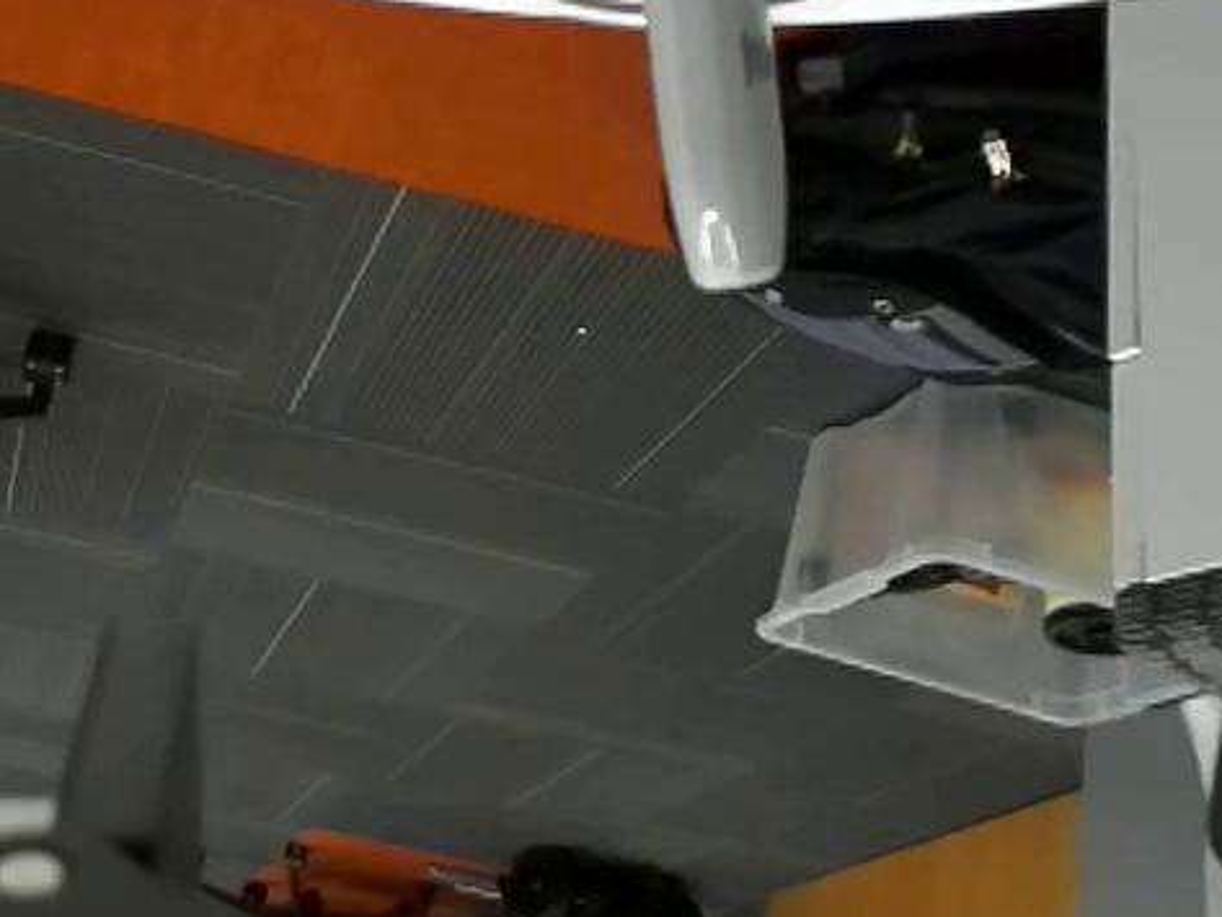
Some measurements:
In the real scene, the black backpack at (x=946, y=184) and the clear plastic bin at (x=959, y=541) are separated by 23.3 inches, point to point.
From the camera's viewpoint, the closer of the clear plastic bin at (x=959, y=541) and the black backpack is the black backpack.
